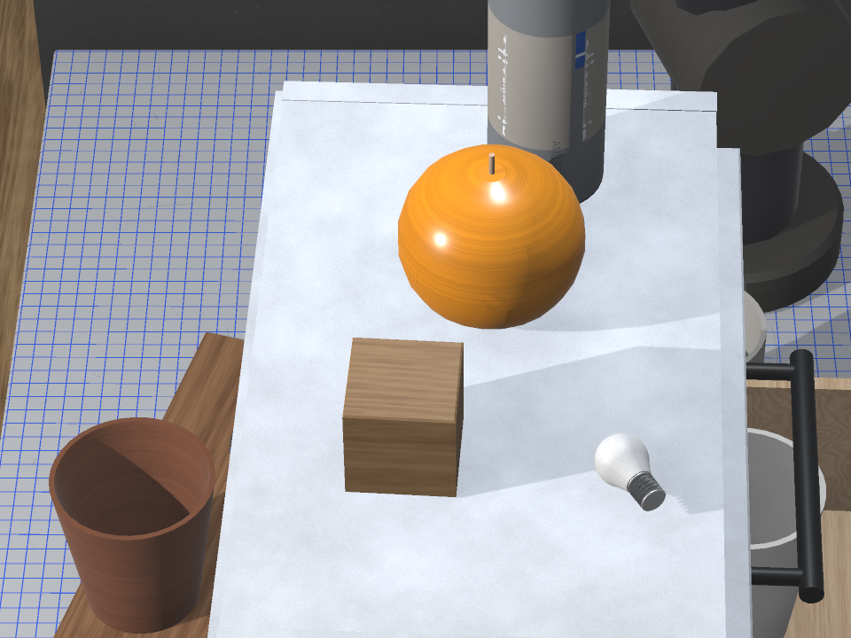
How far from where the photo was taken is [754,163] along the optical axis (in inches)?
77.98

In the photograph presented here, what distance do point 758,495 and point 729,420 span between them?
0.725 ft

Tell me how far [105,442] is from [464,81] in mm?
459

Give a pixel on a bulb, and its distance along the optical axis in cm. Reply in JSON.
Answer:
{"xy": [628, 469], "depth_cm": 137.2}

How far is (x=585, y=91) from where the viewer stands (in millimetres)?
1460

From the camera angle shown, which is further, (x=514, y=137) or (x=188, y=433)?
(x=188, y=433)

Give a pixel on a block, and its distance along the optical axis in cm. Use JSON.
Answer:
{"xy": [403, 416], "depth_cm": 135.5}

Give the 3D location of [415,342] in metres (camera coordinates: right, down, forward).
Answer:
(-0.004, 0.010, 1.385)

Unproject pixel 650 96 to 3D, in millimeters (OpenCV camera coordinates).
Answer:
(105, -105, 1564)

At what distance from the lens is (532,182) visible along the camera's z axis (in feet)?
4.64

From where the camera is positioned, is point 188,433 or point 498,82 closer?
point 498,82

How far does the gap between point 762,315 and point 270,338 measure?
0.51 meters

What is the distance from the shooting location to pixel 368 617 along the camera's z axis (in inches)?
52.75

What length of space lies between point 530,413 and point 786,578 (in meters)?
0.14

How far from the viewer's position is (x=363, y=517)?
4.520 feet

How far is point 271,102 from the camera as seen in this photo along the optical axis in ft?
7.15

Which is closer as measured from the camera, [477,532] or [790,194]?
[477,532]

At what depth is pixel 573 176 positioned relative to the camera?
1.49 m

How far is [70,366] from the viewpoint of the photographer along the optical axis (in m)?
2.01
